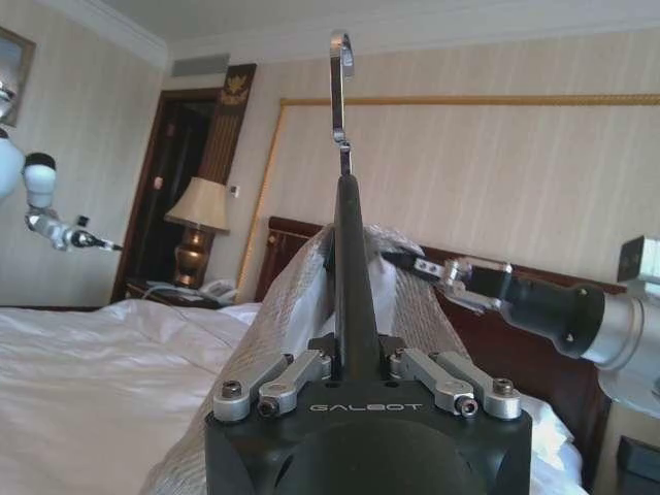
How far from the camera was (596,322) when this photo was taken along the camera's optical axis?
0.338m

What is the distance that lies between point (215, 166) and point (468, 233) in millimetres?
1957

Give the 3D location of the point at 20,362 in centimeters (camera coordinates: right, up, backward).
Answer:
(-80.0, -28.2, -103.2)

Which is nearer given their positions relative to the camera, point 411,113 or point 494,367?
point 494,367

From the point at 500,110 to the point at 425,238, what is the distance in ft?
2.361

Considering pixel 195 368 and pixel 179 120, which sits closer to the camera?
pixel 195 368

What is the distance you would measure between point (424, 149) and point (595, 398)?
1.375 m

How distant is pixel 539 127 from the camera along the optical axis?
1.869 meters

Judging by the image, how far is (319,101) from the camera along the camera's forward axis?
2.594 m

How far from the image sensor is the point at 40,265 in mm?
3138

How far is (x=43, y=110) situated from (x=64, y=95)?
194 millimetres

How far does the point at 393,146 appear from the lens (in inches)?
89.12

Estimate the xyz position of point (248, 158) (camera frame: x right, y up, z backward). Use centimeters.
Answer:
(-59.8, 67.0, -288.6)

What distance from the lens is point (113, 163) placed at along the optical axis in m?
3.422

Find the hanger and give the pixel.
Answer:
[353, 270]

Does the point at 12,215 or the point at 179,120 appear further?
the point at 179,120

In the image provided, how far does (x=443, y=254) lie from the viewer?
6.509 ft

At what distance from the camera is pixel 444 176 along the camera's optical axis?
6.826 feet
